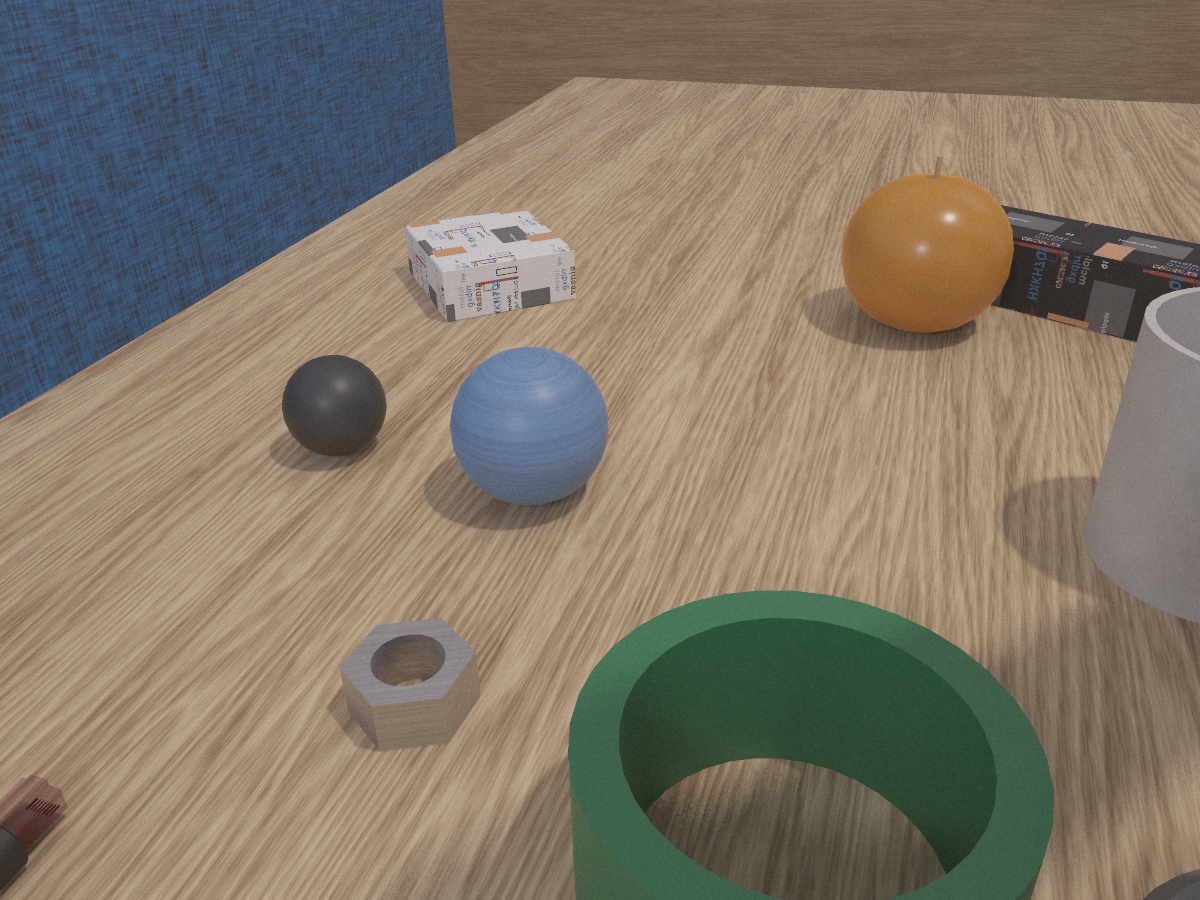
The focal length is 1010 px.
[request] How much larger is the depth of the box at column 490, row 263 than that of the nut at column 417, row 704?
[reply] about 24.3 cm
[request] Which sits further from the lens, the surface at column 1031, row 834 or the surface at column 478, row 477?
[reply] the surface at column 478, row 477
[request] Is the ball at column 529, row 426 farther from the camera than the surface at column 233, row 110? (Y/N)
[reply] N
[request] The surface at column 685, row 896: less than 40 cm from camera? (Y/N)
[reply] Y
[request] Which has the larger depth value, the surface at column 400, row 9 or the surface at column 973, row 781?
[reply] the surface at column 400, row 9
